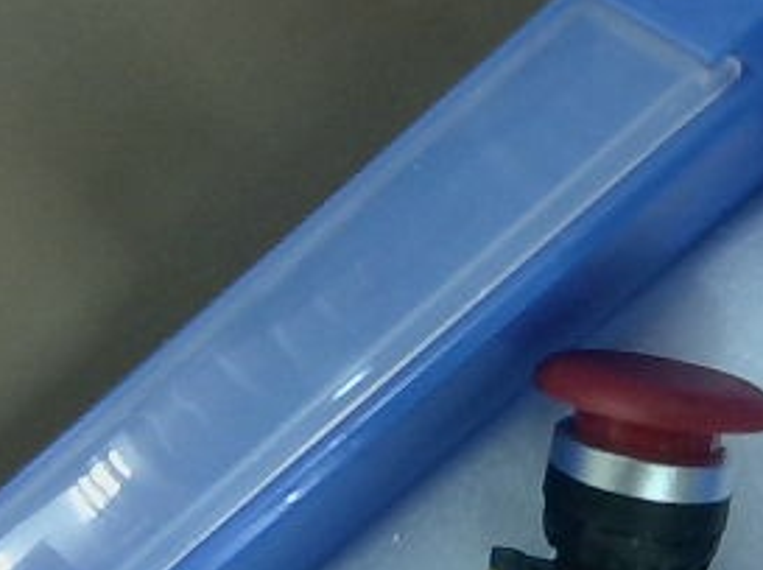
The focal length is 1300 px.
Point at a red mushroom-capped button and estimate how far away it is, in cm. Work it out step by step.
Pixel: (655, 409)
Edge pixels: (538, 385), (760, 429)
Apparent size = sqrt((760 - 538)**2 + (429 - 385)**2) = 226 px
True size ~ 3.5 cm
Depth = focal length * true size / apparent size = 1300 * 3.5 / 226 = 20.1 cm
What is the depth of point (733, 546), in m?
0.240
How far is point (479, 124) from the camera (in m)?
0.199
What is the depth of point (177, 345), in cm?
20.8
